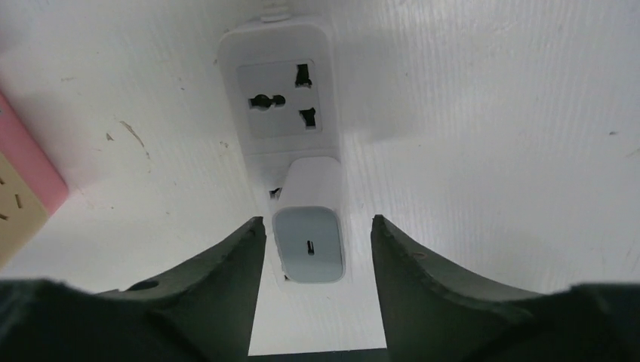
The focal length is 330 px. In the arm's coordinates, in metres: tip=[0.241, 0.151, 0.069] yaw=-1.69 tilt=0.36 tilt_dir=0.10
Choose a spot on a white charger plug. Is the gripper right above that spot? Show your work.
White charger plug: at (308, 243)
Spot straight below the gripper: (314, 219)
Error right in the image ~ -0.001 m
Error up in the image ~ -0.001 m
Image right, in the arm's axes = (cos(yaw), sin(yaw)) = (cos(-1.69), sin(-1.69)) = (-0.119, -0.993)
Image up, in the arm's axes = (-sin(yaw), cos(yaw)) = (0.993, -0.119)
Move = error right * image right + error up * image up = -0.001 * (-0.119, -0.993) + (-0.001) * (0.993, -0.119) = (-0.001, 0.001) m
New position = tip + move = (0.241, 0.151) + (-0.001, 0.001) = (0.240, 0.152) m
Distance to move = sqrt((-0.001)**2 + 0.001**2) = 0.001 m
Lined up (within 0.02 m)? 0.001 < 0.02, so yes
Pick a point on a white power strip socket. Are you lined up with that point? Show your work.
White power strip socket: at (278, 99)
Spot straight below the gripper: (314, 219)
Error right in the image ~ -0.018 m
Error up in the image ~ 0.048 m
Image right, in the arm's axes = (cos(yaw), sin(yaw)) = (cos(-1.69), sin(-1.69)) = (-0.119, -0.993)
Image up, in the arm's axes = (-sin(yaw), cos(yaw)) = (0.993, -0.119)
Move = error right * image right + error up * image up = -0.018 * (-0.119, -0.993) + 0.048 * (0.993, -0.119) = (0.050, 0.012) m
New position = tip + move = (0.241, 0.151) + (0.050, 0.012) = (0.291, 0.163) m
Distance to move = sqrt(0.050**2 + 0.012**2) = 0.051 m
Lined up (within 0.02 m)? 0.051 >= 0.02, so no
